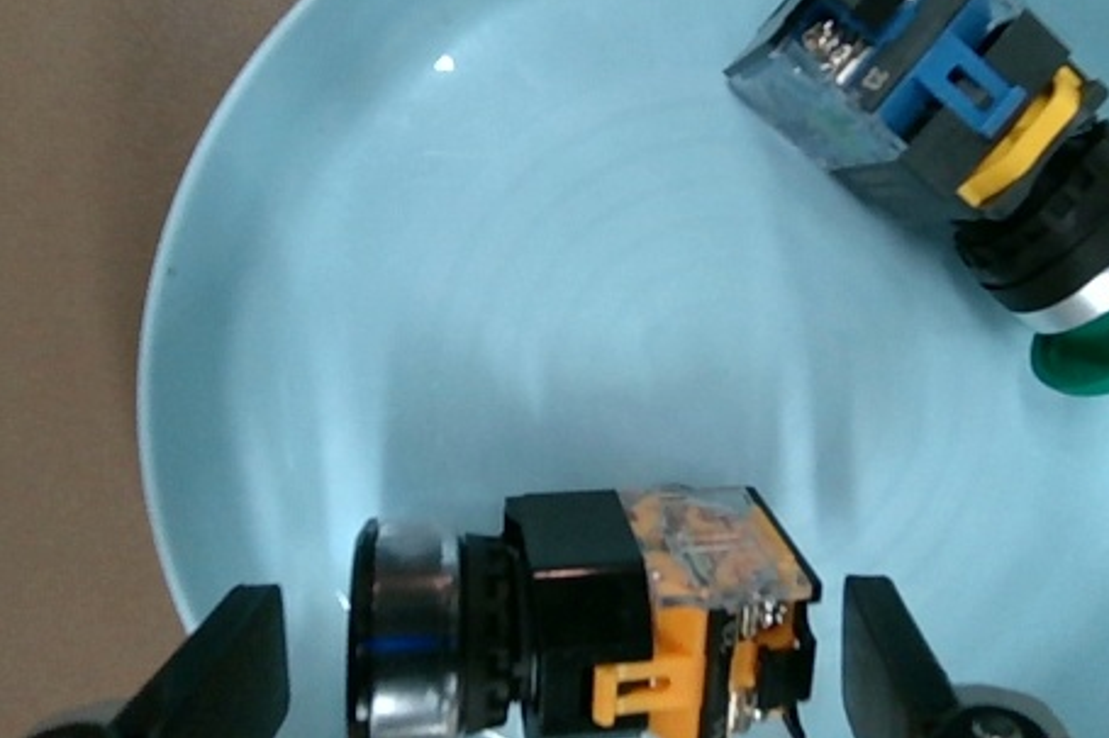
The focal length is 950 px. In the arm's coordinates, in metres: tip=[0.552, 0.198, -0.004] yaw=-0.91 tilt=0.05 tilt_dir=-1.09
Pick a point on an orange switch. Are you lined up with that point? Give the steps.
Orange switch: pixel (586, 627)
Going straight down, the gripper lands at: (569, 601)
Error right in the image: about 0.003 m
Error up in the image: about 0.013 m, ignoring height (the point only appears below the landing spot because of the viewpoint)
Image right, in the arm's axes = (cos(yaw), sin(yaw)) = (cos(-0.91), sin(-0.91)) = (0.614, -0.790)
Image up, in the arm's axes = (-sin(yaw), cos(yaw)) = (0.790, 0.614)
Move = error right * image right + error up * image up = 0.003 * (0.614, -0.790) + 0.013 * (0.790, 0.614) = (0.012, 0.006) m
New position = tip + move = (0.552, 0.198) + (0.012, 0.006) = (0.564, 0.204) m
Distance to move = sqrt(0.012^2 + 0.006^2) = 0.013 m
Lined up (within 0.02 m)? 0.013 < 0.02, so yes
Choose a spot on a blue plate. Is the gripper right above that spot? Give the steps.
Blue plate: pixel (576, 283)
Going straight down, the gripper lands at: (569, 601)
Error right in the image: about 0.003 m
Error up in the image: about 0.055 m
Image right, in the arm's axes = (cos(yaw), sin(yaw)) = (cos(-0.91), sin(-0.91)) = (0.614, -0.790)
Image up, in the arm's axes = (-sin(yaw), cos(yaw)) = (0.790, 0.614)
Move = error right * image right + error up * image up = 0.003 * (0.614, -0.790) + 0.055 * (0.790, 0.614) = (0.045, 0.031) m
New position = tip + move = (0.552, 0.198) + (0.045, 0.031) = (0.597, 0.229) m
Distance to move = sqrt(0.045^2 + 0.031^2) = 0.055 m
Lined up (within 0.02 m)? 0.055 >= 0.02, so no
